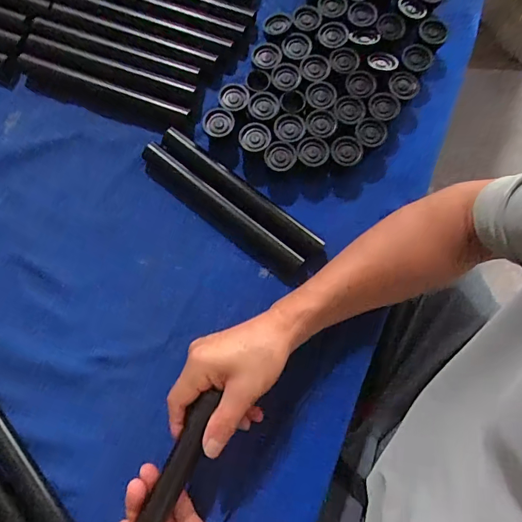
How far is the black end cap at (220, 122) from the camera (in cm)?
47.1
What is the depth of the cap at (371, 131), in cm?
46.5
